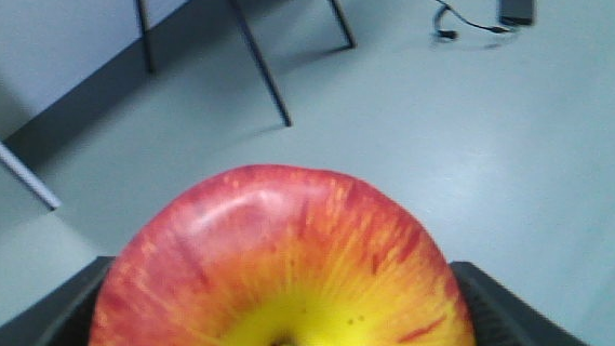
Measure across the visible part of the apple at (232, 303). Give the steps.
Physical size ≈ 6.8 cm
Endpoints: (97, 303), (464, 303)
Apparent size = 464 - 97 = 367 px
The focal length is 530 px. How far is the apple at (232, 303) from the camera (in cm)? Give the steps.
Depth = focal length × physical size / apparent size = 530 × 6.8 / 367 = 9.8 cm
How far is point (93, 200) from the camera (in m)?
1.462
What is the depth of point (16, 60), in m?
1.481
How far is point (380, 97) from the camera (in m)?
1.553
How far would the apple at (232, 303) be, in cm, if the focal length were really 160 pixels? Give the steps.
Depth = focal length × physical size / apparent size = 160 × 6.8 / 367 = 3.0 cm
